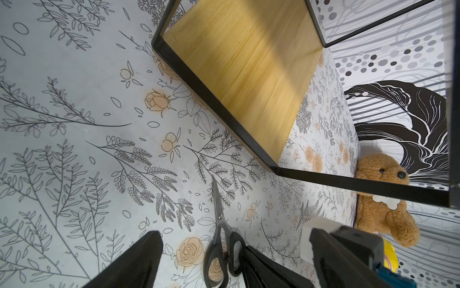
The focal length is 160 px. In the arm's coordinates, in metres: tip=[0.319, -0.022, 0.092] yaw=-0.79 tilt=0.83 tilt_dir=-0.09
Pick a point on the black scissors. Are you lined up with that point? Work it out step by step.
Black scissors: at (214, 252)
Going straight down, the gripper lands at: (179, 202)
Error right in the picture ~ 0.040 m
Error up in the picture ~ -0.059 m
Picture right, in the arm's axes = (cos(yaw), sin(yaw)) = (cos(-0.79), sin(-0.79)) = (0.704, -0.710)
Picture up, in the arm's axes = (-sin(yaw), cos(yaw)) = (0.710, 0.704)
Move = error right * picture right + error up * picture up = 0.040 * (0.704, -0.710) + (-0.059) * (0.710, 0.704) = (-0.014, -0.070) m
Target = tip + move = (0.319, -0.022) + (-0.014, -0.070) = (0.305, -0.092) m
Distance to move = sqrt((-0.014)**2 + (-0.070)**2) = 0.071 m
Lined up (within 0.02 m)? 0.071 >= 0.02, so no
